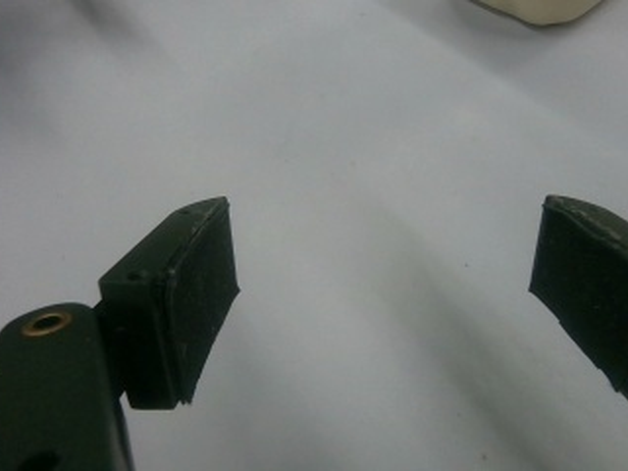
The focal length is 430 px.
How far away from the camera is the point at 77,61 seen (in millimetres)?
294

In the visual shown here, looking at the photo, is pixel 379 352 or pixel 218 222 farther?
pixel 379 352

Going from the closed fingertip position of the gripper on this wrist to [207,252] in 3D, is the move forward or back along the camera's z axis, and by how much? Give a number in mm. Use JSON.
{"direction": "back", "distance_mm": 22}

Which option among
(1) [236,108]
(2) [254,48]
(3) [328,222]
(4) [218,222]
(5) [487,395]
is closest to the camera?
(4) [218,222]

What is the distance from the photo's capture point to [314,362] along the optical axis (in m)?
0.152

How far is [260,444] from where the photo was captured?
14.4 centimetres

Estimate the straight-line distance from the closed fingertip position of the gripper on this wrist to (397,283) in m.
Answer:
0.049

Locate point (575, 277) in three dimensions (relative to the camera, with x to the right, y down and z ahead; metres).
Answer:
(0.053, 0.009, 0.082)

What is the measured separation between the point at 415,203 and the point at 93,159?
17.6 cm

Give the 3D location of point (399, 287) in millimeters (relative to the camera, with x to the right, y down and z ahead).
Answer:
(32, 19, 156)

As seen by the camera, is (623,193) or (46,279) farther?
(46,279)

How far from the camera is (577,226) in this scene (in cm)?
8.0

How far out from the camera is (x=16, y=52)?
0.320m

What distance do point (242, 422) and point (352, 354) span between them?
4.4cm

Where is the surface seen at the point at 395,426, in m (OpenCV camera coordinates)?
(0.026, 0.061, 0.134)

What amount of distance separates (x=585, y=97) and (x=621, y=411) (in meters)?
0.127

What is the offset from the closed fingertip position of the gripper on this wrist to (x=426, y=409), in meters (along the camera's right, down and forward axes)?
(0.017, 0.049, 0.023)

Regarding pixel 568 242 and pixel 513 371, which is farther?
pixel 513 371

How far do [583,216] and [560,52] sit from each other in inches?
5.79

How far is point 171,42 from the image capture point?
27.7 centimetres

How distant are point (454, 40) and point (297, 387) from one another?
0.181 metres

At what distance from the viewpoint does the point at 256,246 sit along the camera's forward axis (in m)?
0.184

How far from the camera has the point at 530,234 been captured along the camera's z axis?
15.1cm

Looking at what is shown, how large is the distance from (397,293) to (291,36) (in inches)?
6.69

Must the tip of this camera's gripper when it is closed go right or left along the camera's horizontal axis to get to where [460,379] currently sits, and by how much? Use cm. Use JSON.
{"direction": "right", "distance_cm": 2.8}

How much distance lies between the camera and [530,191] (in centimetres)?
15.9

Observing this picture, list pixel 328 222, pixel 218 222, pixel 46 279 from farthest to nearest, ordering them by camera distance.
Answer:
pixel 46 279 → pixel 328 222 → pixel 218 222
